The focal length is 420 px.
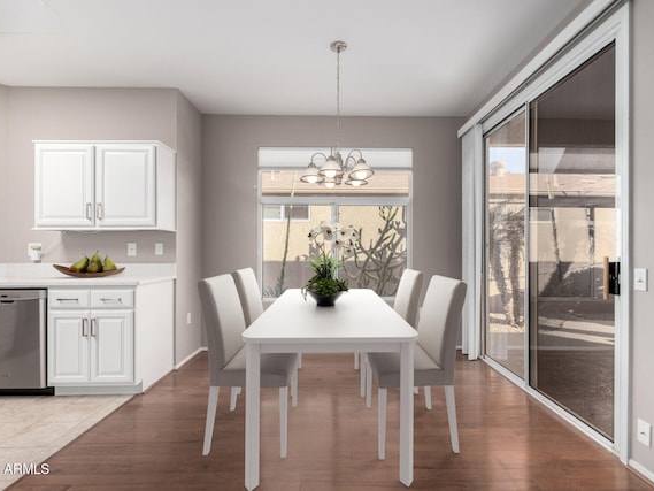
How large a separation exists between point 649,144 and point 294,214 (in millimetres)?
3557

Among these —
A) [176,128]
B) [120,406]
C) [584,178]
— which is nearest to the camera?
[584,178]

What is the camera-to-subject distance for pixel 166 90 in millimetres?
4123

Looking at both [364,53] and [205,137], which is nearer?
[364,53]

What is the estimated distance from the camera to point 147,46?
10.7ft

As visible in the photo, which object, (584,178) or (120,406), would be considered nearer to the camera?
(584,178)

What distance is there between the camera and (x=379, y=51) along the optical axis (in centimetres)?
329

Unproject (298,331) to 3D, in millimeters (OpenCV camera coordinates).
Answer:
(-135, 408, 2005)

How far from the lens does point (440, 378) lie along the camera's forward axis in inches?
90.2

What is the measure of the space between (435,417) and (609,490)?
105 centimetres

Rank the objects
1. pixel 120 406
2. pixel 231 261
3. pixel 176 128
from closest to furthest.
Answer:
pixel 120 406 → pixel 176 128 → pixel 231 261

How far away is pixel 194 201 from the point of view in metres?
4.64

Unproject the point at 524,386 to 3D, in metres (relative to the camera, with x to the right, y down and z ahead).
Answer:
(1.60, 1.14, 3.39)

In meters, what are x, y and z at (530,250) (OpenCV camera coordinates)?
(1.62, 0.04, 3.34)

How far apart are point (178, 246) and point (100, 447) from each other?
2053 mm

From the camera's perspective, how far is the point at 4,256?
405 cm

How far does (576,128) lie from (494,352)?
2.28m

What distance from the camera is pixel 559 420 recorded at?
9.25 feet

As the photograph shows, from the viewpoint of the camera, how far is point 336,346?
1923mm

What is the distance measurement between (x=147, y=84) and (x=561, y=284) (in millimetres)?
3925

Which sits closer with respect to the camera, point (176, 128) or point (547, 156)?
point (547, 156)

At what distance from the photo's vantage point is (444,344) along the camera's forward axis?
228 centimetres

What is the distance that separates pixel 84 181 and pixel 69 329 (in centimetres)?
128
